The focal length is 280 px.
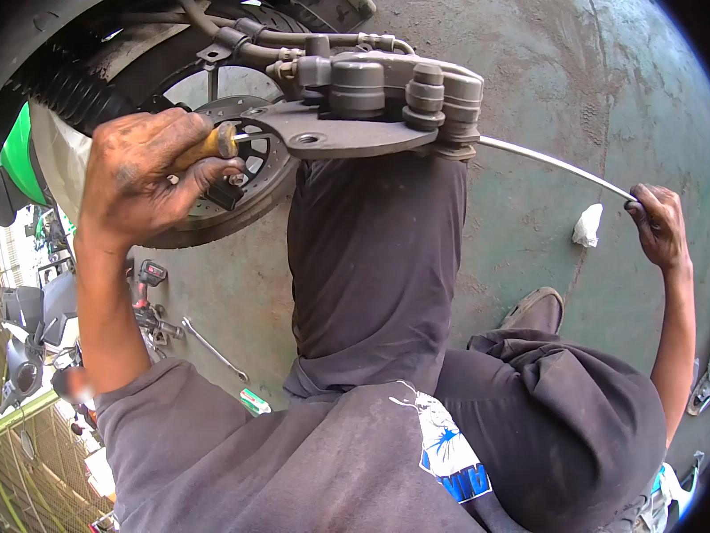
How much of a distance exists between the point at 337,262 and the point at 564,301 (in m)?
0.456

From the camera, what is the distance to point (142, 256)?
1.039m

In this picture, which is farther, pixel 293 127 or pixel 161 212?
pixel 161 212

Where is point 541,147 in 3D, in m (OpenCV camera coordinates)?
(0.328, -0.208, 0.363)

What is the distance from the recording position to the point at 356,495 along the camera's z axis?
14.3 centimetres

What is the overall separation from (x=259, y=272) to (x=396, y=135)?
0.653 metres

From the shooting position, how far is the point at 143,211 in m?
0.133

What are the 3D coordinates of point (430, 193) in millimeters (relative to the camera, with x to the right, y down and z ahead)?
(60, -57, 206)

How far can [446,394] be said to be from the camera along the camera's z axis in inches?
10.69

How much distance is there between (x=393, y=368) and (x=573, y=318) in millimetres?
405

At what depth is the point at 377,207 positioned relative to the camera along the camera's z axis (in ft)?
0.688

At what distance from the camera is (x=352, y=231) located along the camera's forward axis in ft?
0.733

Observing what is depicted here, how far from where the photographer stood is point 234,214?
486 mm

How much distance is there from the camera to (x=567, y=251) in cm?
39.1

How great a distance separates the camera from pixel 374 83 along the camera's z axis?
4.70 inches

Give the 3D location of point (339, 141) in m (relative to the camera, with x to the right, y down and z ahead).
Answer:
(-0.006, -0.055, 0.112)

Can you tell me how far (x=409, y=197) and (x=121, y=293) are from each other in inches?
9.90

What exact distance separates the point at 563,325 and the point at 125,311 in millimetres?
665

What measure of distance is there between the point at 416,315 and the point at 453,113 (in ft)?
0.591

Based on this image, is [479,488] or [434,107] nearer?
[434,107]
